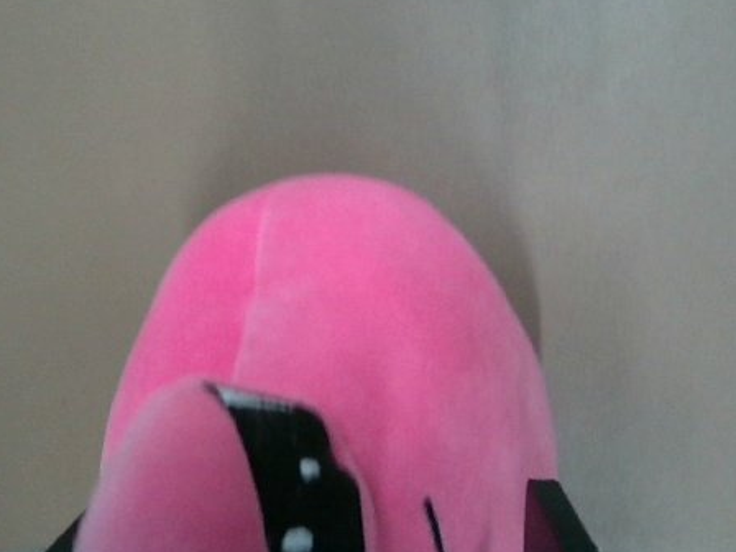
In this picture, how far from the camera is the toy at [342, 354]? Approx. 15.6 centimetres.
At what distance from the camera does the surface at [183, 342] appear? Approx. 17.7 centimetres.
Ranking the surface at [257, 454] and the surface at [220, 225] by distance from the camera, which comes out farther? The surface at [220, 225].
